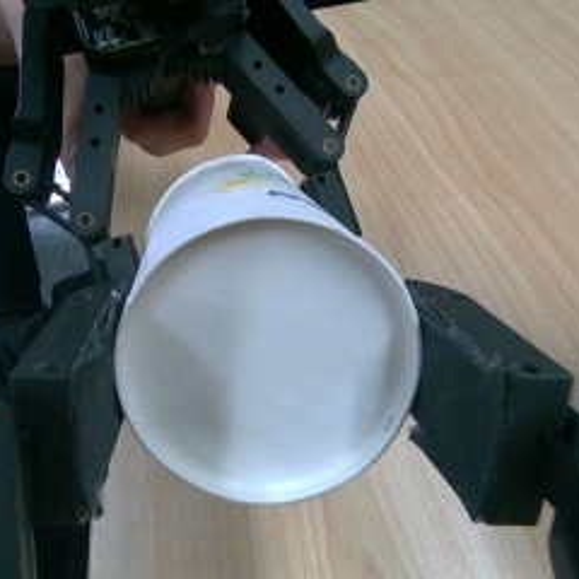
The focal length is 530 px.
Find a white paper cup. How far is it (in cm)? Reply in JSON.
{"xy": [268, 351], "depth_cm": 8.6}
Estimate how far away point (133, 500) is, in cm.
20.6
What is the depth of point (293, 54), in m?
0.17
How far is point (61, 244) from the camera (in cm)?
128.5
